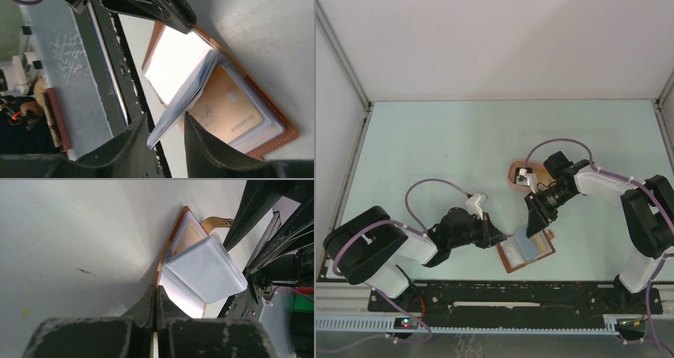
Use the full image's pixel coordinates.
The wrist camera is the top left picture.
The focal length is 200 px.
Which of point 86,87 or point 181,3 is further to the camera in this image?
point 86,87

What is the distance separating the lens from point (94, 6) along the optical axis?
328 mm

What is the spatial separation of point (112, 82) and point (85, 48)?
100 millimetres

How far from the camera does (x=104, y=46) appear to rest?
33.1cm

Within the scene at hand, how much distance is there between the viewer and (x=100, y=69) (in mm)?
353

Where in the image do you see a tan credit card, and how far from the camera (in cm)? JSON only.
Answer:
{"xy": [226, 106], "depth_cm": 16.0}

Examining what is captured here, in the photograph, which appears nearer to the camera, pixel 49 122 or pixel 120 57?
pixel 120 57

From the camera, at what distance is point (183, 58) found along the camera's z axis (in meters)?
0.195

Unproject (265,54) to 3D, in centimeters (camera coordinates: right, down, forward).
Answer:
(8.0, -2.5, 14.4)

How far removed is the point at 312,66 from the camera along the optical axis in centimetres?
12.3

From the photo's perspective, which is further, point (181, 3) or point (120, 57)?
point (120, 57)

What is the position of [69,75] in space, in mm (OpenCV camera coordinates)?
(-213, -32, 497)

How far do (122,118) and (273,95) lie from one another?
0.784ft

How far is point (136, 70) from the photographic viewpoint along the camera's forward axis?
27.7 cm

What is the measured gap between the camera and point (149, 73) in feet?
0.773

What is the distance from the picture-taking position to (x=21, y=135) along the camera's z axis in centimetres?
83.9

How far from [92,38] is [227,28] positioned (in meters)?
0.254
